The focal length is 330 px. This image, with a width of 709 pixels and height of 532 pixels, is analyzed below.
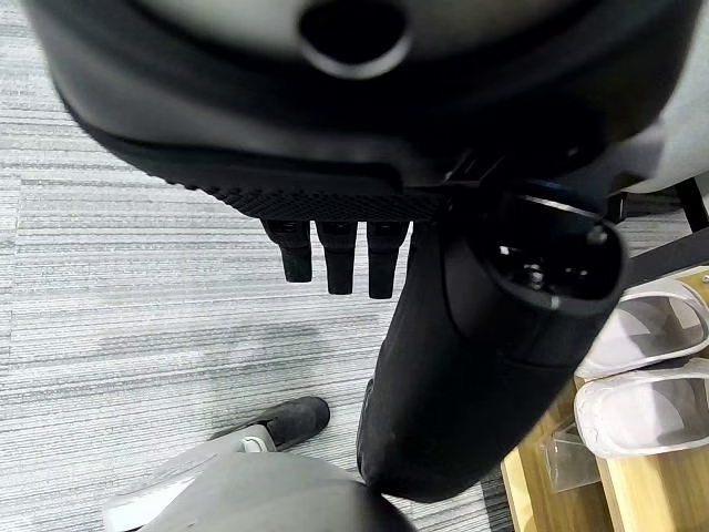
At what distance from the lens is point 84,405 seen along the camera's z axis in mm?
496

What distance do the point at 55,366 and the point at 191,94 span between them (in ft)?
2.12

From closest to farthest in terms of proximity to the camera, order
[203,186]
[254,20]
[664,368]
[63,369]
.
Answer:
1. [254,20]
2. [203,186]
3. [664,368]
4. [63,369]

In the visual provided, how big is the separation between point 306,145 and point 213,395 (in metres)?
0.58

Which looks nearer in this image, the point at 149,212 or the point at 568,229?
the point at 568,229

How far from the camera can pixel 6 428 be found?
465mm

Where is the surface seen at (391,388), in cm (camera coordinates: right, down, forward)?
(0.4, 2.3, 6.9)

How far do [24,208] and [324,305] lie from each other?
48.0 centimetres

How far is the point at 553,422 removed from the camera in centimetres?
51.5

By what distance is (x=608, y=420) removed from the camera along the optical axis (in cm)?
33.1

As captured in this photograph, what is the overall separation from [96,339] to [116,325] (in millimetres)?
33

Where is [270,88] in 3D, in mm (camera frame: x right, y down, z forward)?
(-13, -25, 45)

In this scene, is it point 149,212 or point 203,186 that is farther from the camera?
point 149,212

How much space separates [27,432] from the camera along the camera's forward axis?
0.47 metres

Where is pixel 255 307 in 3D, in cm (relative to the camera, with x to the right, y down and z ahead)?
(-19.4, 5.1, 56.8)

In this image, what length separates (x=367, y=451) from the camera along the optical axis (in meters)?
0.08

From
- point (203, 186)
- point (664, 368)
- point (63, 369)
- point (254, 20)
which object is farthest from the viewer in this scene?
point (63, 369)

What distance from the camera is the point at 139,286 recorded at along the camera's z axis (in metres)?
0.54

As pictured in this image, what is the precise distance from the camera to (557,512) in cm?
50.4

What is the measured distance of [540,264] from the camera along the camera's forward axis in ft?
0.17

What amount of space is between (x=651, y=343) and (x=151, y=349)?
64.5cm

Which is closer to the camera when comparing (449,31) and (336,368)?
(449,31)
